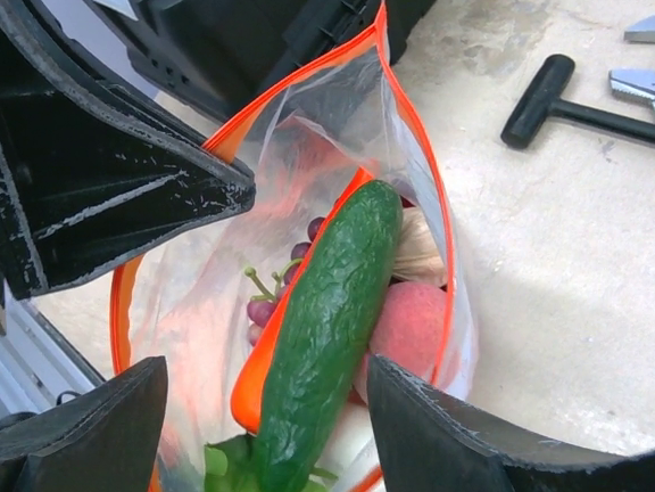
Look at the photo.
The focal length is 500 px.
**Question:** Left of the end effector or right of it, where's the green cucumber located at (337, 296)? Tell me briefly.
**Answer:** The green cucumber located at (337, 296)? right.

**Question:** How far to the left or right of where the gripper is pointing is the orange carrot located at (249, 384) in centimeters? Tell me briefly.
**Answer:** It's 0.8 cm left.

**Question:** What is the forward (approach-axis) distance from the jaw tips to the green cucumber located at (337, 296) in centimeters? Tell me briefly.
**Answer:** About 8.1 cm, forward only.

**Question:** What is the forward (approach-axis) distance from the jaw tips to the orange carrot located at (249, 384) in centimeters? Tell me briefly.
**Answer:** That'd be 6.3 cm.

